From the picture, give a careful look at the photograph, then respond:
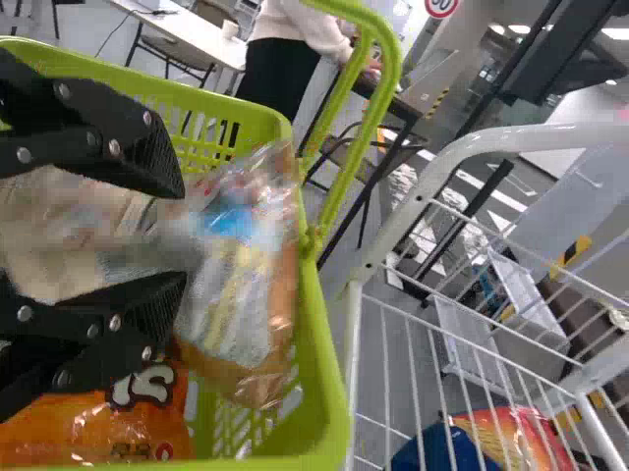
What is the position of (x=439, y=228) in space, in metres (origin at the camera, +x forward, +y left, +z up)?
(3.311, -1.033, 0.044)

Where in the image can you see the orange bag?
[99, 422]

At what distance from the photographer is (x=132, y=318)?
13.1 cm

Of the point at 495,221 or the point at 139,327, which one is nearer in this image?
the point at 139,327

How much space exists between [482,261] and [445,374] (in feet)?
3.40

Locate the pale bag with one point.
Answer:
(236, 285)

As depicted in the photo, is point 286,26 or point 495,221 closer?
point 286,26

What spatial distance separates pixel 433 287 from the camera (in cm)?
244.9

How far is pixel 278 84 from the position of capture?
152.0 cm

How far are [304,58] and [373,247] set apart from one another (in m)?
1.33

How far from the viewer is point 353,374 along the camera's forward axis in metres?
0.26

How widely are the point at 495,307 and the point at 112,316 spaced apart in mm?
2494

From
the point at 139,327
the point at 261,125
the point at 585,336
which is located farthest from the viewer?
the point at 585,336

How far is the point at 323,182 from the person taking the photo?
2740mm

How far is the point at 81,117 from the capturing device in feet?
0.37

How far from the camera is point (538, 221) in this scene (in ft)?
7.46

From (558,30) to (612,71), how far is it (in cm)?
30.9

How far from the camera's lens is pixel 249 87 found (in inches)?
61.16

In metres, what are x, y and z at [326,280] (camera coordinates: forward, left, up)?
(2.031, -0.041, -0.246)
